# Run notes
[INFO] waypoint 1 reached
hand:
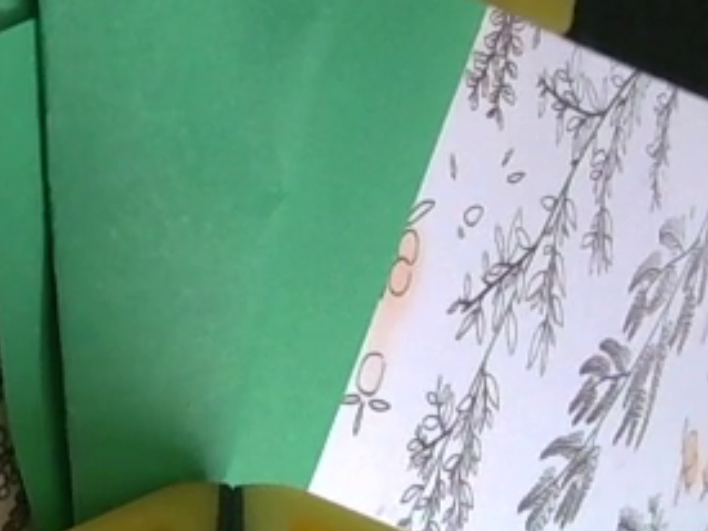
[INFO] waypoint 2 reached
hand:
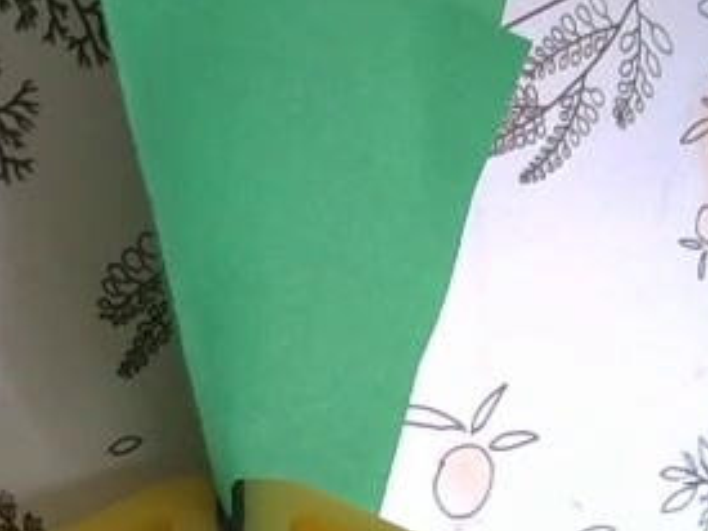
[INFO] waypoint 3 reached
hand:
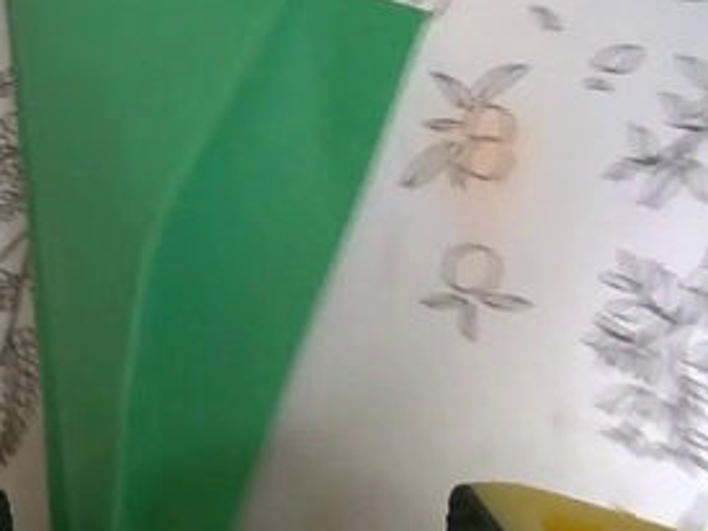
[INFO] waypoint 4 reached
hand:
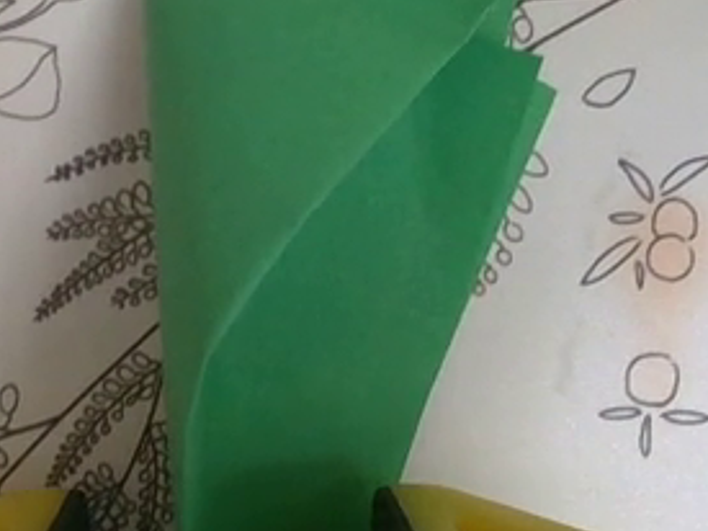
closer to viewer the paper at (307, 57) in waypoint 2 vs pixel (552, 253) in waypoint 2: The paper at (307, 57) in waypoint 2
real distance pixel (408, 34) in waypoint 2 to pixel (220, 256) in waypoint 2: 3 centimeters
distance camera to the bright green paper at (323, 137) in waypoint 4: 10 centimeters
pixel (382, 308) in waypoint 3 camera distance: 11 centimeters
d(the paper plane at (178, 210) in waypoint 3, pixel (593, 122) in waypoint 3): 5 centimeters
